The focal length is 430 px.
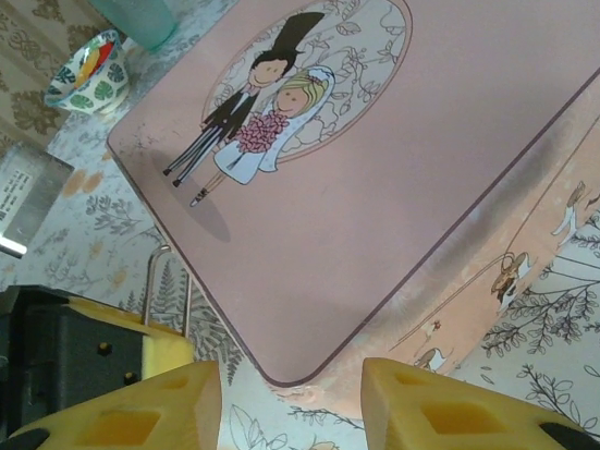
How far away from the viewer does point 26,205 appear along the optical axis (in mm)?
157

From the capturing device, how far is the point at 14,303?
160 mm

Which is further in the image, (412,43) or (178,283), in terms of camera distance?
(178,283)

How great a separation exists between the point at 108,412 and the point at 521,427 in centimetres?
6.5

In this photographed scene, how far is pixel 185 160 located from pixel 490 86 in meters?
0.14

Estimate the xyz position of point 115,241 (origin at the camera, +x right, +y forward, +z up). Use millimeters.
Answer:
(-163, 371, -14)

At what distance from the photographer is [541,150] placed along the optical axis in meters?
0.13

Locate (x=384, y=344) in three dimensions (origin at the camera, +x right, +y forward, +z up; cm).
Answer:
(2.6, 13.0, -3.6)

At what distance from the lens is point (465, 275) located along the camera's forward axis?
13.7 cm

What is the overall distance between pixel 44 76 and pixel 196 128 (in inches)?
22.13

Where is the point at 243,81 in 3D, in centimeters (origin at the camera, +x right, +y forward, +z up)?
(-3.0, 22.6, 7.7)

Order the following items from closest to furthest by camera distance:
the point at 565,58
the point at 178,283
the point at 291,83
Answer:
the point at 565,58 < the point at 291,83 < the point at 178,283

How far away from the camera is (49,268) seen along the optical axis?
405 mm

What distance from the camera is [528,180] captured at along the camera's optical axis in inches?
5.17

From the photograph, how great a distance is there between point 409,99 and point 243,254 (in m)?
0.09

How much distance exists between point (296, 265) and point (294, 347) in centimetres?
2.8

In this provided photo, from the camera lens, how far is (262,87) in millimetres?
213

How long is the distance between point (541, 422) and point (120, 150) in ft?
0.83

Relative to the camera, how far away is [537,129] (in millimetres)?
129

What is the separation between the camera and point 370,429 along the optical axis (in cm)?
8.8

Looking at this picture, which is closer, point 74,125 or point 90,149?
point 90,149

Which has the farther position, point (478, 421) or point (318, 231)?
point (318, 231)

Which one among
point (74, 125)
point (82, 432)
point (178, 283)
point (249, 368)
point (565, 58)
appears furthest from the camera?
point (74, 125)
